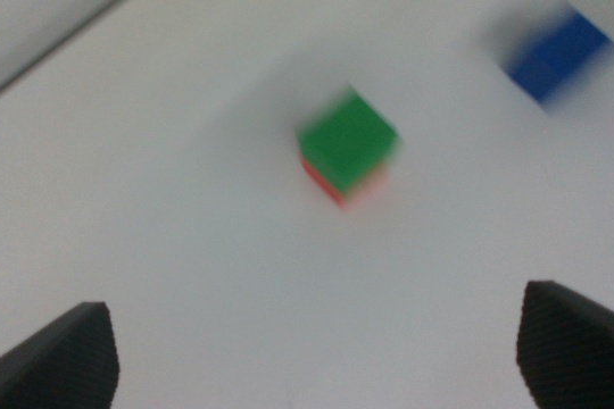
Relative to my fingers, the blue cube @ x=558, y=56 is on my right.
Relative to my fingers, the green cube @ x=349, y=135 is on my right.
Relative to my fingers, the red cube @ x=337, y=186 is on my right.
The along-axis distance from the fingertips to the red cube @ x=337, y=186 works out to 10.0 inches.
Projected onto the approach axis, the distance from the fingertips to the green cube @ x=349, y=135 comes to 9.1 inches.
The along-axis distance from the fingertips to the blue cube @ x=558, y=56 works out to 11.9 inches.
